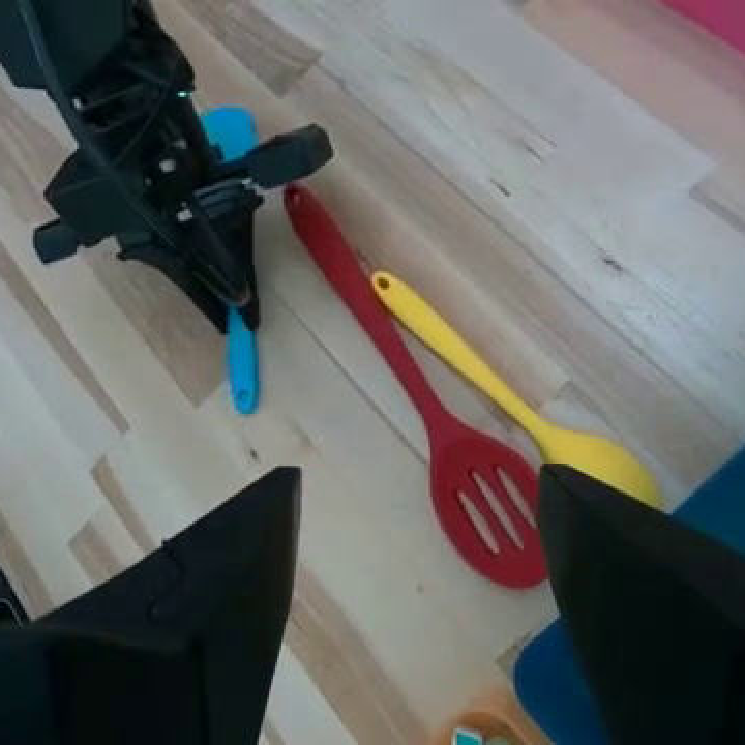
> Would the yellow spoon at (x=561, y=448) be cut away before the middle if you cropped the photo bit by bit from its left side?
No
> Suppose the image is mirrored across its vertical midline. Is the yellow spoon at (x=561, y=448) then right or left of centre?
Left
